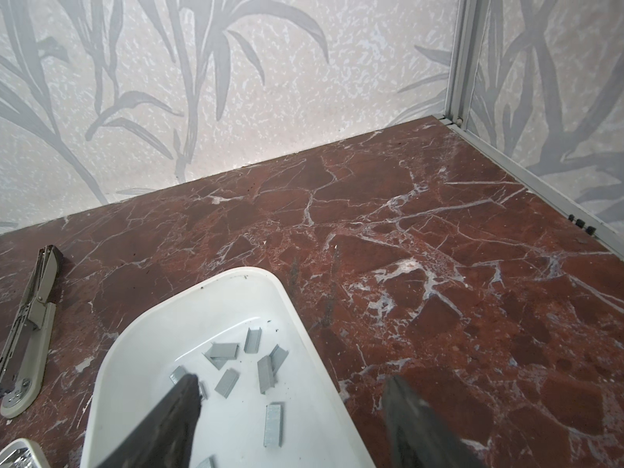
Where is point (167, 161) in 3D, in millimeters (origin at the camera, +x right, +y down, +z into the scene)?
(-327, -152, 563)

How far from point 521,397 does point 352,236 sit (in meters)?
0.207

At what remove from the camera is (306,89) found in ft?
1.716

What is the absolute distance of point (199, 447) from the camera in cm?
20.6

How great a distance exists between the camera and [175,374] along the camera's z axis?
25.0 cm

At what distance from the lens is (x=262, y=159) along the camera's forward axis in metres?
0.592

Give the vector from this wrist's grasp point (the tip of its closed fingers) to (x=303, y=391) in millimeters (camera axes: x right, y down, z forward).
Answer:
(2, 74, 130)

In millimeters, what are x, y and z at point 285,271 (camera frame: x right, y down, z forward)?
(-35, 45, 329)

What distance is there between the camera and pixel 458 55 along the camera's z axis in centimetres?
50.2

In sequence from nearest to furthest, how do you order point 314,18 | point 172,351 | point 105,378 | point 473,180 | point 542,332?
point 105,378 < point 542,332 < point 172,351 < point 473,180 < point 314,18

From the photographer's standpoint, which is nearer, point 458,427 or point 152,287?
point 458,427

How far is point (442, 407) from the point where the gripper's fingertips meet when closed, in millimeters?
172

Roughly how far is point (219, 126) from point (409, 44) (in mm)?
390

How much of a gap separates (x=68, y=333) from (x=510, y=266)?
52.7 cm

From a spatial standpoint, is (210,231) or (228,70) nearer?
(210,231)

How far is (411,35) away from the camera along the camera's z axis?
49.7cm

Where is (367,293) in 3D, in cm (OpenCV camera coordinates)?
(5.7, 5.9, 28.8)

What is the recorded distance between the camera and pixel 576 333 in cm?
23.1

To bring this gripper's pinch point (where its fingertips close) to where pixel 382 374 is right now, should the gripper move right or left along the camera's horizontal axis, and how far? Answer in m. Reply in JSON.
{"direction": "right", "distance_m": 0.069}

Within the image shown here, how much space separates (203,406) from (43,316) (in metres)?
0.299

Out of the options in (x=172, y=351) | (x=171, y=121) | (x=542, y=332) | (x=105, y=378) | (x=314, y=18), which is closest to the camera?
(x=105, y=378)

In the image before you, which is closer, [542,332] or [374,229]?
[542,332]

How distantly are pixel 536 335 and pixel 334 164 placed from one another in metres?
0.350

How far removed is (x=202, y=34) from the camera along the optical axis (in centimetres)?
44.5

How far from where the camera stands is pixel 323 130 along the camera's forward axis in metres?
0.575

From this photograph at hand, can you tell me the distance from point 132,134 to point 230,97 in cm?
22.3

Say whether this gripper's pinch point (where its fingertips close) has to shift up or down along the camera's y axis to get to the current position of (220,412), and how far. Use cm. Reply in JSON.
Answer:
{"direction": "down", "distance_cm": 9.5}
